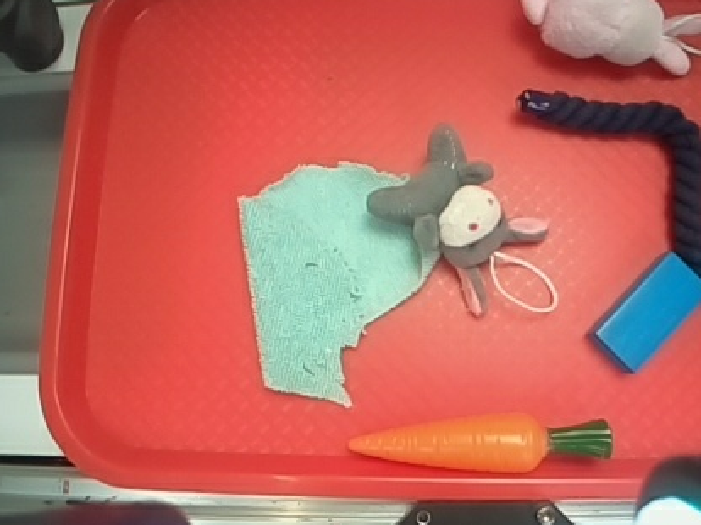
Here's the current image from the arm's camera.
> To push the carrot off the nearer of the photo's left and right edges, which side of it do I poke, right or left?
[a] left [b] right
[a]
> Using pixel coordinates with the origin at the top-left corner, does the block seen at (x=649, y=312) have a larger x value than the grey plush seen at (x=454, y=209)?
[a] no [b] yes
[b]
> Which half of the picture would contain the block seen at (x=649, y=312), left or right, after a flip that keeps the left and right edges where they are?
[a] left [b] right
[b]
> Would a coin placed midway between the pink plush seen at (x=603, y=17) and the carrot be on the right of the carrot in the photo?
[a] yes [b] no
[a]
> If something is placed just right of the pink plush seen at (x=603, y=17) in the picture, is it on the side of the pink plush seen at (x=603, y=17) that faces the grey plush seen at (x=454, y=209)?
[a] no [b] yes
[a]
